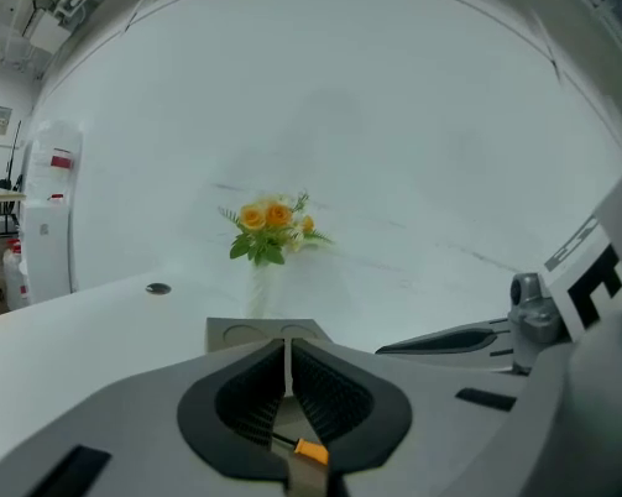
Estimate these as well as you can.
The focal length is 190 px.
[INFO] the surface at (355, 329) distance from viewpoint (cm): 46.9
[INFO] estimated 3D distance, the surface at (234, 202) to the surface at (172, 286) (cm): 29.8
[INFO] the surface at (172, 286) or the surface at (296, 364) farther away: surface at (172, 286)
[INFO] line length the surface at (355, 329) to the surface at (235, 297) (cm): 34.0
